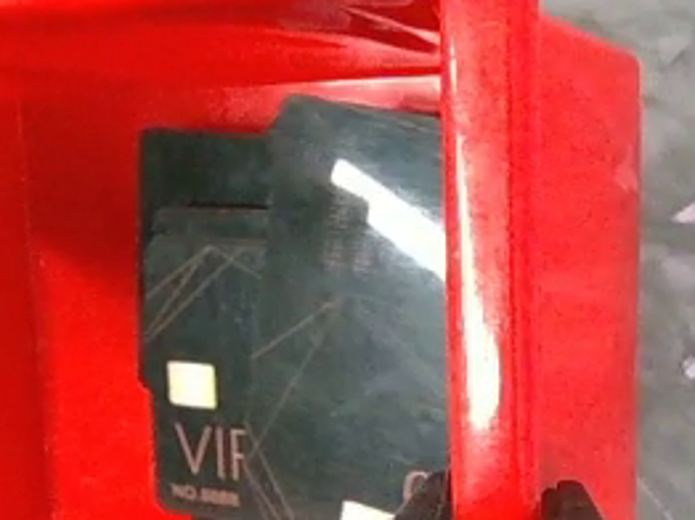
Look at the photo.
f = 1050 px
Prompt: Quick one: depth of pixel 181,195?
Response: roughly 21.5 cm

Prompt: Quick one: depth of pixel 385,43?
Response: roughly 16.5 cm

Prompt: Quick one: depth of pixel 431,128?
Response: roughly 17.3 cm

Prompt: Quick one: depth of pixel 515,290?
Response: roughly 11.3 cm

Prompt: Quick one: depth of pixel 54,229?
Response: roughly 24.8 cm

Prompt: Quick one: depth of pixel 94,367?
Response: roughly 24.7 cm

